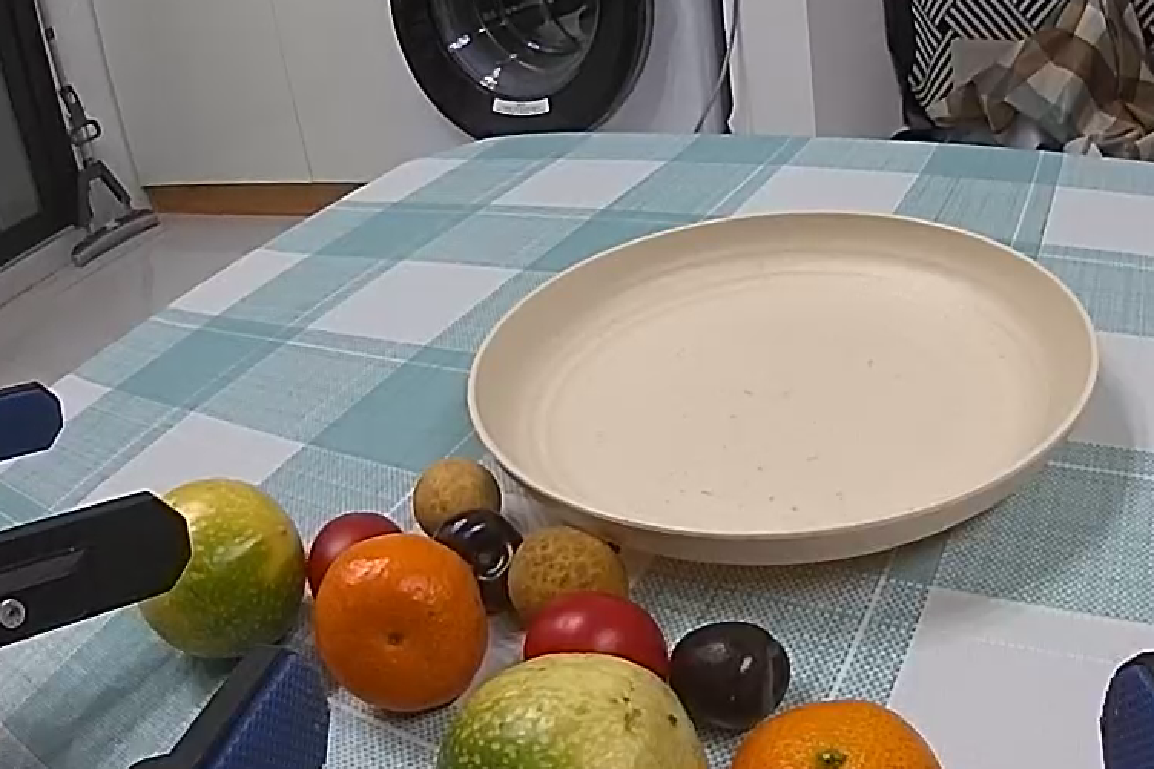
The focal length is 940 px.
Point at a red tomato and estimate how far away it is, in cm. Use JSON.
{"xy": [580, 625], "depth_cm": 19.2}
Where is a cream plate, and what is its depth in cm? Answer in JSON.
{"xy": [768, 389], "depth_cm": 31.0}
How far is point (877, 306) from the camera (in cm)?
34.6
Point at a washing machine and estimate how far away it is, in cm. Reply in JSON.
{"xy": [614, 2], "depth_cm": 125.3}
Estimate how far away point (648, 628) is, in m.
0.197
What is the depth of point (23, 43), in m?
1.804
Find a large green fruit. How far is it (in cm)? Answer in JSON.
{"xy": [573, 763], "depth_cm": 14.6}
